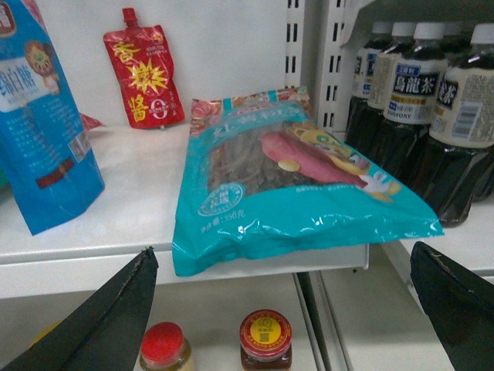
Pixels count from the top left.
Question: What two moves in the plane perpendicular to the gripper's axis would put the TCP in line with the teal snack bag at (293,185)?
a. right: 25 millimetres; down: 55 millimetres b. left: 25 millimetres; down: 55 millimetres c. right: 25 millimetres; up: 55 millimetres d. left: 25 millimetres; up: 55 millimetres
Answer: a.

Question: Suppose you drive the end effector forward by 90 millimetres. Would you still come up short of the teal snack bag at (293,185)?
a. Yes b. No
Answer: a.

